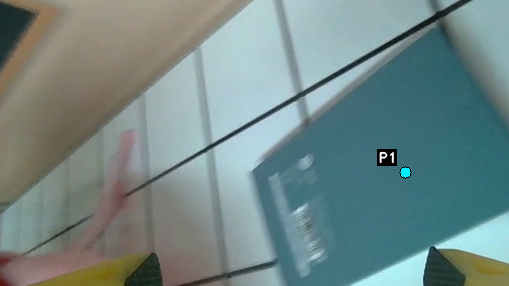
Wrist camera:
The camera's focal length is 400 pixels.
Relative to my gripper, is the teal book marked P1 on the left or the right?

right

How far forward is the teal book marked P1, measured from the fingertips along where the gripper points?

0.098 m

